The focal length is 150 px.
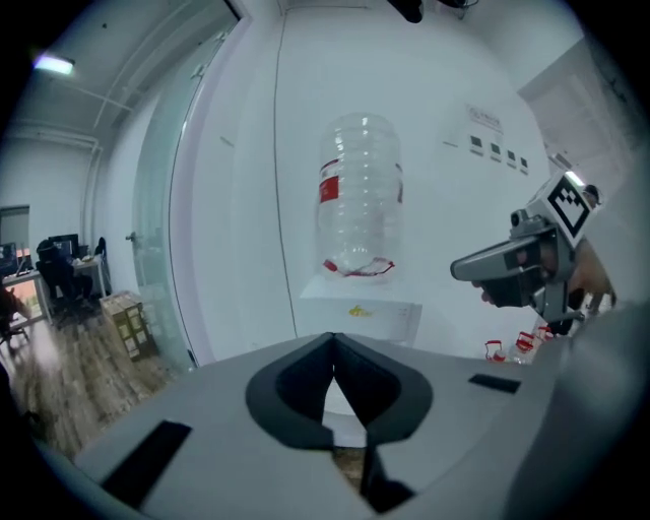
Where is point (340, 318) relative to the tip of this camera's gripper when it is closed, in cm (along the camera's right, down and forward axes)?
(2.3, 8.6, 24.2)

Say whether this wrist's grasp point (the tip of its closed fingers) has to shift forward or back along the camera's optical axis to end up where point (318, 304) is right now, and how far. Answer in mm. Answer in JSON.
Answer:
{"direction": "forward", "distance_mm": 244}

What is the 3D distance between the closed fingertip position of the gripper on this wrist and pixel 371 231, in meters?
0.32

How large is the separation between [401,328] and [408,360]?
331 millimetres

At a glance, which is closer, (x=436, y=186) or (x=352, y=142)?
(x=352, y=142)

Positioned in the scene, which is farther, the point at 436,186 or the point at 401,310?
the point at 436,186

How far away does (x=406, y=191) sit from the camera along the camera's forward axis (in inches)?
21.39

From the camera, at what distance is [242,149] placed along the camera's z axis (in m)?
0.58

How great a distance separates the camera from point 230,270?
0.66m

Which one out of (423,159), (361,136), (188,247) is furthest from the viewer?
(423,159)

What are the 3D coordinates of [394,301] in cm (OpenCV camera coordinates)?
(15.4, 9.5, 33.1)

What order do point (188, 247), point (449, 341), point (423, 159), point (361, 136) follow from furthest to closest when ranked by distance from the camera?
1. point (449, 341)
2. point (423, 159)
3. point (188, 247)
4. point (361, 136)

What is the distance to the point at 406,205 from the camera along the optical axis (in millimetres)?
553

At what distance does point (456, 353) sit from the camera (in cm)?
64.1

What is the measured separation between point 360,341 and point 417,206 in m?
0.63

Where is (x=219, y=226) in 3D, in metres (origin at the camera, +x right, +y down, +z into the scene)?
(-0.473, -0.145, 0.584)

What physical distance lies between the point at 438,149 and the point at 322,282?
732mm

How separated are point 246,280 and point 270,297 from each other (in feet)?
0.47

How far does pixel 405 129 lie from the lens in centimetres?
49.3

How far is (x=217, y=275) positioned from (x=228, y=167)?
0.50 metres

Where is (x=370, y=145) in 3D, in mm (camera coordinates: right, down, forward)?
(102, -275, 312)

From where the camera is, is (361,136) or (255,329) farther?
(255,329)

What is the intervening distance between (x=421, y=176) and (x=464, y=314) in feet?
2.28

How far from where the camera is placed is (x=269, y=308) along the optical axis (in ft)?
2.26

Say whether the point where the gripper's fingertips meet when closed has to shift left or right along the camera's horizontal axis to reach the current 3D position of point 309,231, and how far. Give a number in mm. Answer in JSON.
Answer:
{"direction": "left", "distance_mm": 82}

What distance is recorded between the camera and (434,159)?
0.50m

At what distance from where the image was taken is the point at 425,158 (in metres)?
0.51
